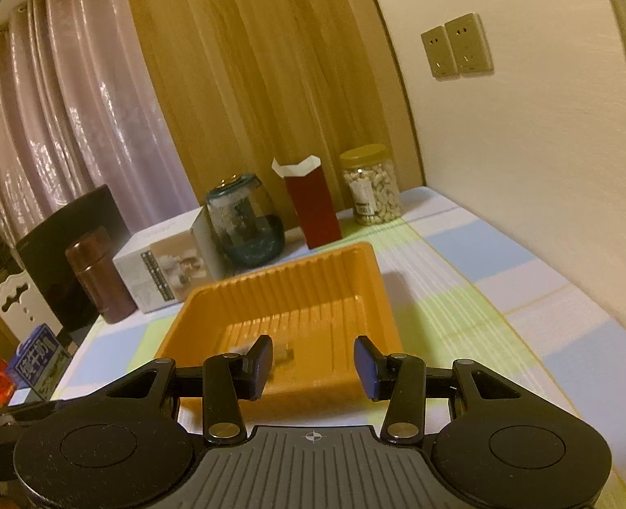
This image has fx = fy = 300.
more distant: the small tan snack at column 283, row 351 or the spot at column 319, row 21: The spot at column 319, row 21.
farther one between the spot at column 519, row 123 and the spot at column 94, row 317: The spot at column 94, row 317.
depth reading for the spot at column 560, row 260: 29.4 centimetres.
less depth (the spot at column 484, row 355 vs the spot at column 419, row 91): The spot at column 484, row 355.
